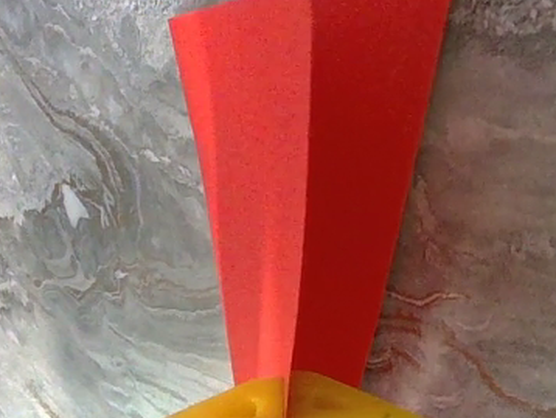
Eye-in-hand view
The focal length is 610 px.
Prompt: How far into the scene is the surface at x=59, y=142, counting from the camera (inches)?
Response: The depth is 9.2 in.

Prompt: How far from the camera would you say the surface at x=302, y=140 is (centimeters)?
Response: Its depth is about 10.9 cm.

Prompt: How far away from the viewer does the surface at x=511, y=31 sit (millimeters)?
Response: Estimated at 89 mm.

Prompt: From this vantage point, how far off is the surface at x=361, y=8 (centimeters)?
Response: Close to 9.4 cm.

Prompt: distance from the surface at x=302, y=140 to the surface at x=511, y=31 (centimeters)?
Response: Roughly 3.9 cm.

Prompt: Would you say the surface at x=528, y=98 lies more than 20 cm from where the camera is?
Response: Nope

